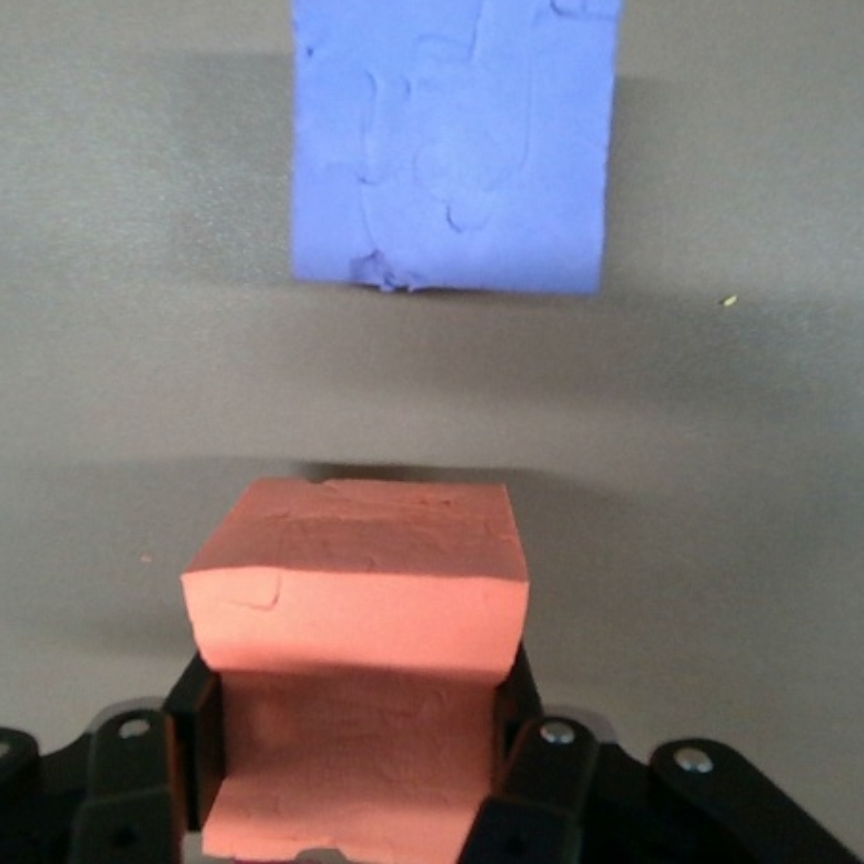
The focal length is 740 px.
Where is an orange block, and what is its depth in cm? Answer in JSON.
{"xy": [356, 606], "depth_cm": 13.0}
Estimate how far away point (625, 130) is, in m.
0.20
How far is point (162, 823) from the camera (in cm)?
8.7
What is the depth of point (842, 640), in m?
0.22
